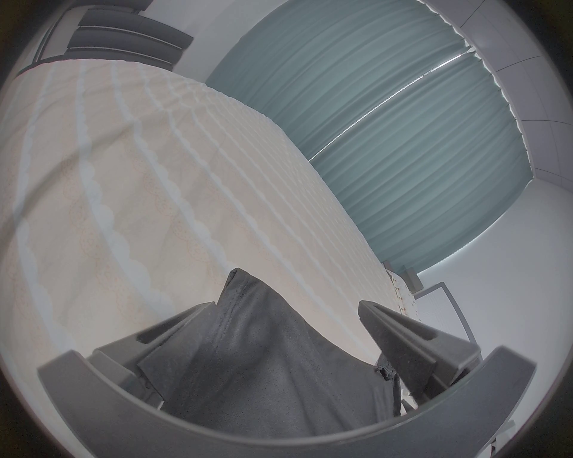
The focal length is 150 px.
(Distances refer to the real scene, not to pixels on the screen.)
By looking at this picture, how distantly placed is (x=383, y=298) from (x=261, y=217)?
71.7cm

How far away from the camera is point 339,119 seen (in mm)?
1136

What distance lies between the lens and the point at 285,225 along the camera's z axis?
294 mm

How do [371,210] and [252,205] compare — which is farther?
[371,210]

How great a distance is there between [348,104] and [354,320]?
5.045 feet

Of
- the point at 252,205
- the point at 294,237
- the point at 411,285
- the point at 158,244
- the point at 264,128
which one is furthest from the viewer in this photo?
the point at 411,285

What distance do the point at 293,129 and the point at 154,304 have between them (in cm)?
156.9

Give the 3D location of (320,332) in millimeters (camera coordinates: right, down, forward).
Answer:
(52, 153, 201)

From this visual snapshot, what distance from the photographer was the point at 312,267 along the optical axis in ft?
0.933

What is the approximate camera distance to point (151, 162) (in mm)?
134

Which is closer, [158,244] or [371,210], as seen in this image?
[158,244]

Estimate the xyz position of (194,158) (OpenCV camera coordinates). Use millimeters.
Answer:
(-134, -103, 197)

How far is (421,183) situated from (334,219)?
1187mm

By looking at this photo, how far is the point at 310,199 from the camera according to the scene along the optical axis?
53.1 centimetres

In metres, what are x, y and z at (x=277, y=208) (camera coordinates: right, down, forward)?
(-0.016, -0.040, 0.306)

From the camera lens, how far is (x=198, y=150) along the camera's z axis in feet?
0.698

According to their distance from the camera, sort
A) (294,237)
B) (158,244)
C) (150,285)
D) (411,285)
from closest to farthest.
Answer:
(150,285) < (158,244) < (294,237) < (411,285)

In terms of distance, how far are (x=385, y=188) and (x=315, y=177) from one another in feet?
2.684

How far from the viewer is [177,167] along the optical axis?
16.3 centimetres

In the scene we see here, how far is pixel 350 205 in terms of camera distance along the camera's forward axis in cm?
140.8

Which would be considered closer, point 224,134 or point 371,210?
point 224,134

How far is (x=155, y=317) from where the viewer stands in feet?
0.264

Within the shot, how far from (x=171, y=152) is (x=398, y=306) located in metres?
1.302
